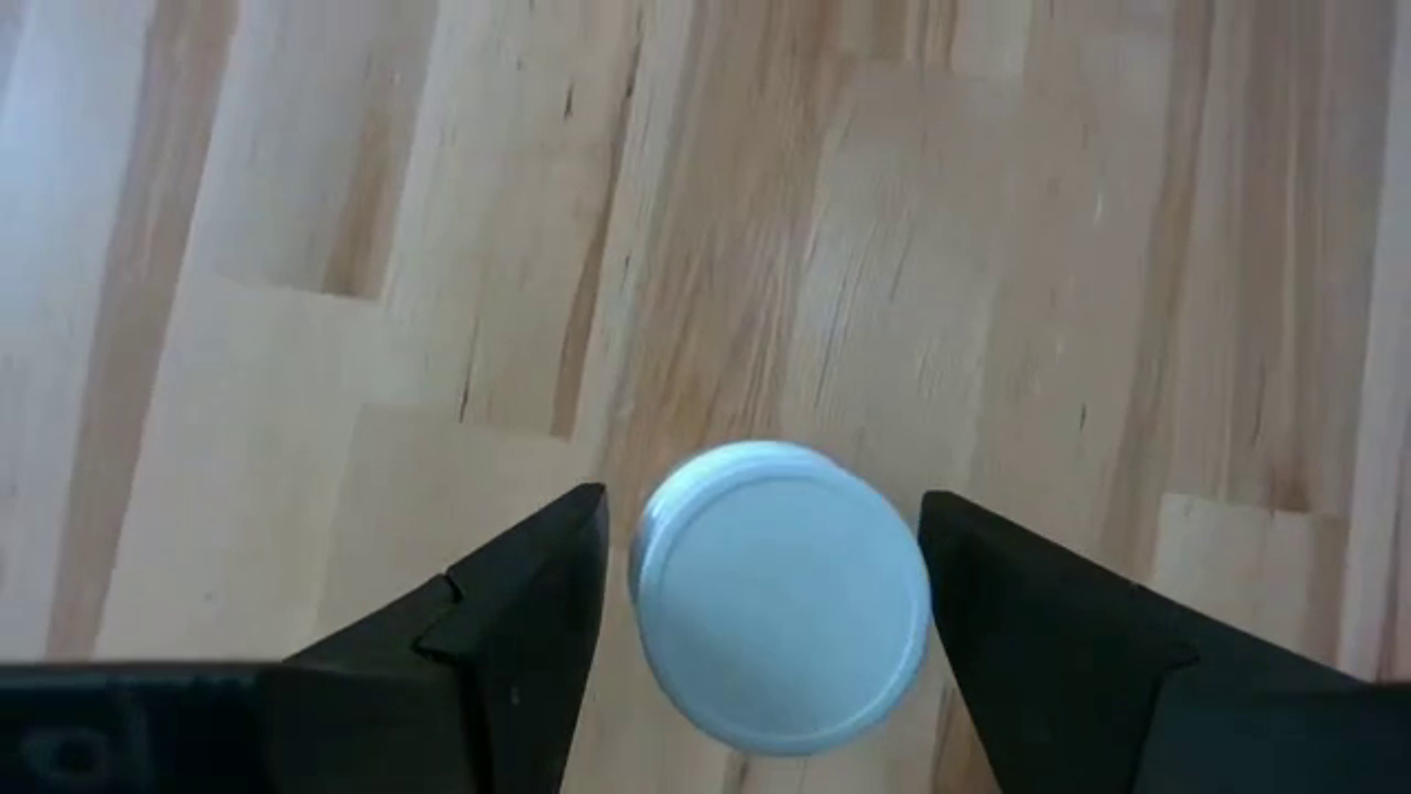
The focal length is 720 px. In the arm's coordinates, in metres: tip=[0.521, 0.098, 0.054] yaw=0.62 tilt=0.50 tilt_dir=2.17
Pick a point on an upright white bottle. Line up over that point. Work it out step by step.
Upright white bottle: pixel (785, 594)
Where the gripper would land: (776, 528)
Offset right in the picture ~ -0.002 m
Offset up in the picture ~ -0.007 m
Picture right, in the arm's axes = (cos(yaw), sin(yaw)) = (cos(0.62), sin(0.62)) = (0.814, 0.581)
Picture up, in the arm's axes = (-sin(yaw), cos(yaw)) = (-0.581, 0.814)
Move = offset right * picture right + offset up * picture up = -0.002 * (0.814, 0.581) + (-0.007) * (-0.581, 0.814) = (0.002, -0.007) m
Target = tip + move = (0.521, 0.098) + (0.002, -0.007) = (0.523, 0.091) m
Distance to move = sqrt(0.002**2 + (-0.007)**2) = 0.007 m
Lined up before moving (within 0.02 m)? 0.007 < 0.02, so yes
